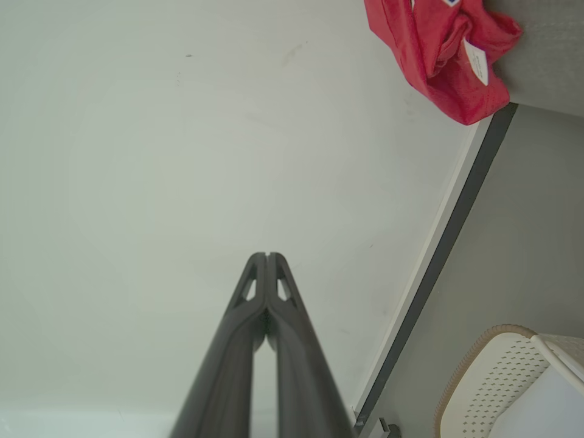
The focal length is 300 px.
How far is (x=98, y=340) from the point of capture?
723 mm

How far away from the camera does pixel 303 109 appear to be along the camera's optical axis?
1.782ft

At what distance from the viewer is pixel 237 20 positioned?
0.476m

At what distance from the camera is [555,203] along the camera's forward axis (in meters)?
0.504

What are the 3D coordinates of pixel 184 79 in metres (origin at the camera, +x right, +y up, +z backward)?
(-0.181, 0.232, -0.501)

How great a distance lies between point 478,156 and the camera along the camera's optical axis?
2.000 ft

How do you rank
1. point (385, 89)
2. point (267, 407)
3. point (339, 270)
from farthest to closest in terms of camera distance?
point (267, 407) > point (339, 270) > point (385, 89)

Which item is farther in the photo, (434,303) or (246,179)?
(434,303)

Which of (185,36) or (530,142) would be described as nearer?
(185,36)

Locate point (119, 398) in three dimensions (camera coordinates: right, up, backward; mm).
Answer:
(-529, -551, -827)

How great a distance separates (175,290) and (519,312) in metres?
0.699

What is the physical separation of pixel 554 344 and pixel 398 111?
1.375 feet

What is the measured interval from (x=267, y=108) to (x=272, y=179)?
0.129m

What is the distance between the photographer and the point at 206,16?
1.535 feet

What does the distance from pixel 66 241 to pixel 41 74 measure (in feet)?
1.056

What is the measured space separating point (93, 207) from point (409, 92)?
63.5cm

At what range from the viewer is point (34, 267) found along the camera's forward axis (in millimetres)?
612

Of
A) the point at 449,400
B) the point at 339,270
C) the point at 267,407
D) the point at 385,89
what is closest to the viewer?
the point at 449,400

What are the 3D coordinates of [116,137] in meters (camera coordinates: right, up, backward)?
(-0.317, 0.147, -0.525)

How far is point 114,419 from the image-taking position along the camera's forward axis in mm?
867

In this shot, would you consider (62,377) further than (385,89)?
Yes

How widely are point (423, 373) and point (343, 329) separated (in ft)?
0.773

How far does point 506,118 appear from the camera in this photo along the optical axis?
0.583 meters
